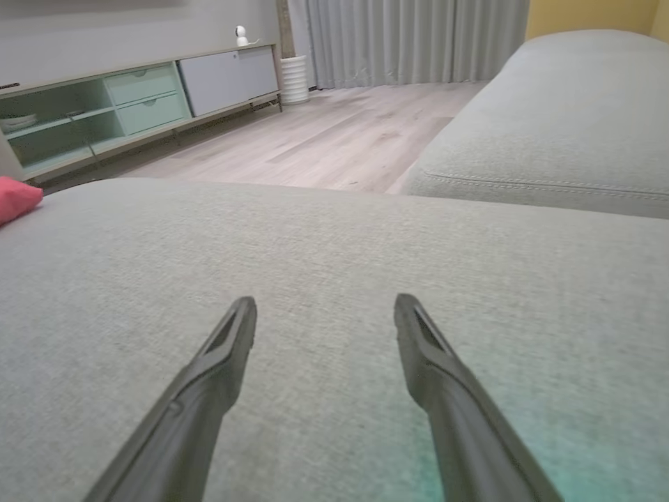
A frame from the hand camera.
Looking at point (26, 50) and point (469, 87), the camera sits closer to point (26, 50).
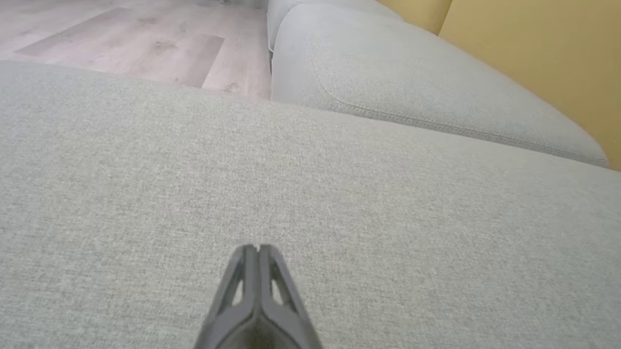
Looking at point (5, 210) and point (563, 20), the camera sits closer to point (5, 210).
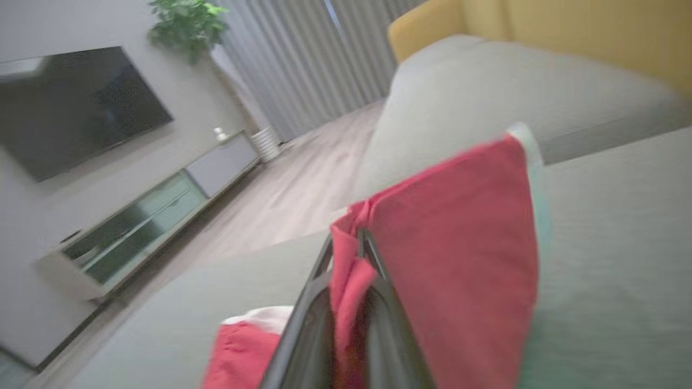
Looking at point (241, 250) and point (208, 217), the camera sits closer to point (241, 250).
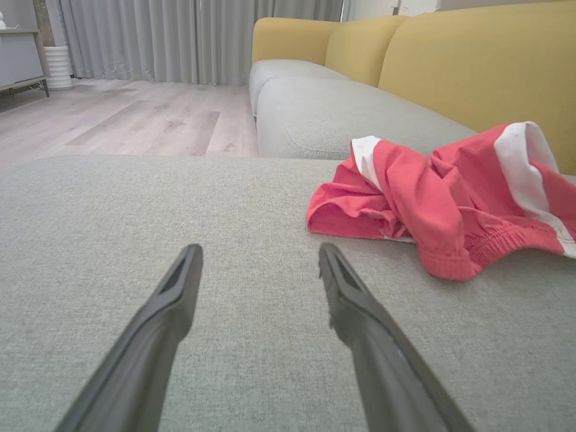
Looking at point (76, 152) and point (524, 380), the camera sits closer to point (524, 380).
